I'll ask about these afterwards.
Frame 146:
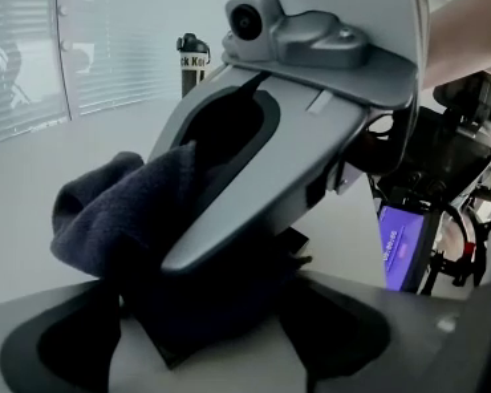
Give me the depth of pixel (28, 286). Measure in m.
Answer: 0.077
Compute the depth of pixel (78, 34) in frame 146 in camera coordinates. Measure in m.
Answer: 0.320
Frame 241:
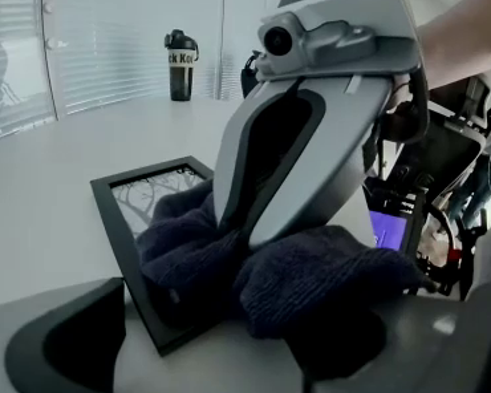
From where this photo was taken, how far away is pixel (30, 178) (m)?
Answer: 0.155
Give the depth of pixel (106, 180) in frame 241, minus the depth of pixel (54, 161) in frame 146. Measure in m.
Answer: -0.042
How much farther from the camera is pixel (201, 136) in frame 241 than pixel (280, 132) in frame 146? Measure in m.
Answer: 0.245
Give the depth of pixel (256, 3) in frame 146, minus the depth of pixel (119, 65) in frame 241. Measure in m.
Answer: -0.406
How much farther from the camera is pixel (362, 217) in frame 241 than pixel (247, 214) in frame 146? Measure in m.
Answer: 0.125
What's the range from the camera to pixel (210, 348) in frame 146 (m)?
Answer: 0.091
